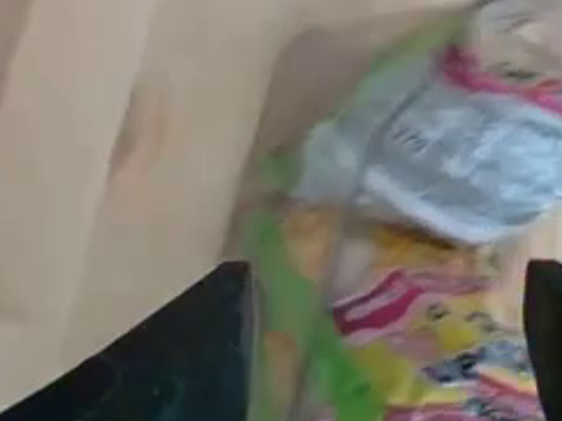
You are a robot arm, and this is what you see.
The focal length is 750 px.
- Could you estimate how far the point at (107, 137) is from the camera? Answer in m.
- 0.282m.
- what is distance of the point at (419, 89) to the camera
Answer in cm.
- The point at (419, 89) sits about 26.1cm away.
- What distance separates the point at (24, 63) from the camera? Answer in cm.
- That's 26.2cm.
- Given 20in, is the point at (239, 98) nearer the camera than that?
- Yes
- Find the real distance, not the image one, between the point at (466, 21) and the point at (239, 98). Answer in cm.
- Straight line: 10.2cm.
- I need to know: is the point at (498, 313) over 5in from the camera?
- Yes
